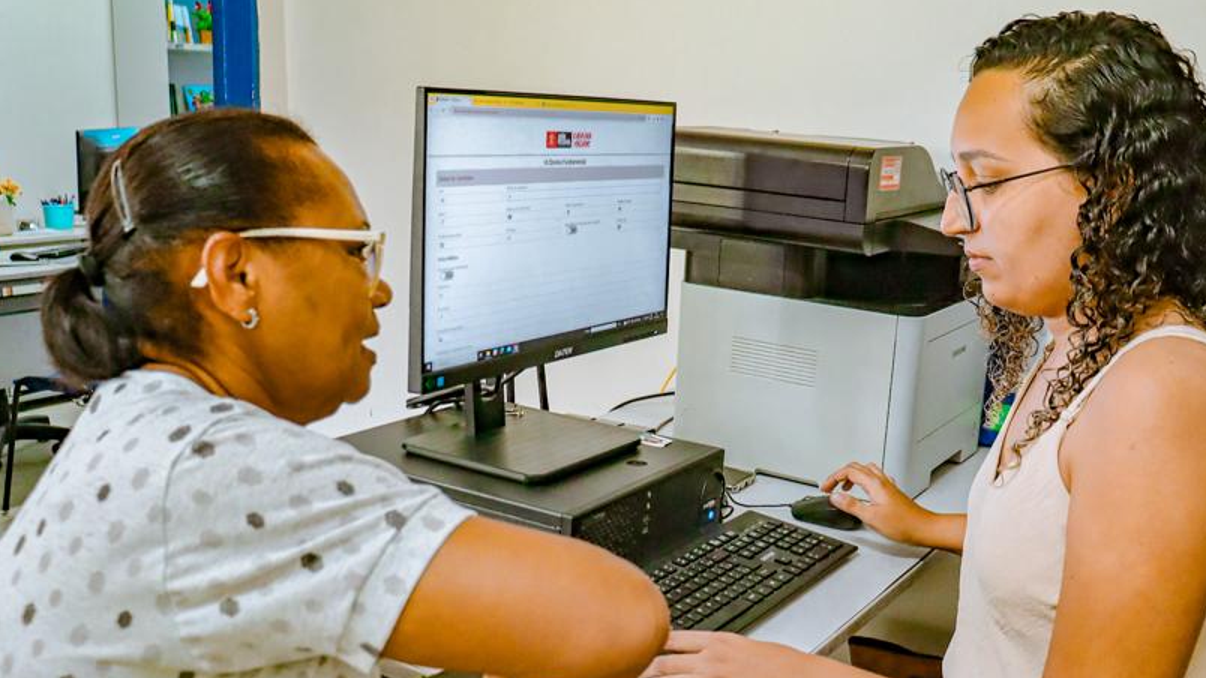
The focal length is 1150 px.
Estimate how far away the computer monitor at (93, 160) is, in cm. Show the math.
Opposite edges: (135, 128), (79, 211)
Real span: about 38.0 cm
Span in pixels = sqrt((135 - 79)^2 + (211 - 128)^2) = 100 px
Depth = focal length * real span / span in pixels = 1150 * 38.0 / 100 = 437.0 cm
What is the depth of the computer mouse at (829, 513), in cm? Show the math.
Opposite edges: (790, 508), (862, 524)
Real span: about 10.6 cm
Span in pixels = sqrt((862 - 790)^2 + (524 - 508)^2) = 74 px
Depth = focal length * real span / span in pixels = 1150 * 10.6 / 74 = 164.7 cm
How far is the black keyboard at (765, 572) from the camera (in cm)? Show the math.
Opposite edges: (674, 628), (829, 536)
Real span: about 21.8 cm
Span in pixels = sqrt((829 - 674)^2 + (628 - 536)^2) = 180 px
Depth = focal length * real span / span in pixels = 1150 * 21.8 / 180 = 139.3 cm
